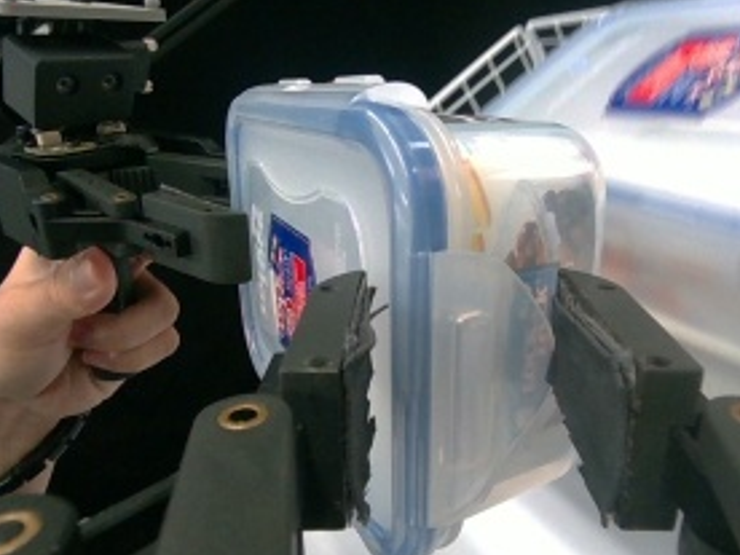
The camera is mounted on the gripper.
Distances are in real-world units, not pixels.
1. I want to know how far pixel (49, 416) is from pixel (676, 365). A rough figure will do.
31cm.
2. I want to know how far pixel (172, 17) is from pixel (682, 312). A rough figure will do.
106cm.
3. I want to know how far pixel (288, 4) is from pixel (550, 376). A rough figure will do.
114cm.
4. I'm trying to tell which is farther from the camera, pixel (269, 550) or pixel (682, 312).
Pixel (682, 312).
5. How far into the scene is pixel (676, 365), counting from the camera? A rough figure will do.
7cm.
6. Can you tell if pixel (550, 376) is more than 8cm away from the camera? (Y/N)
Y.
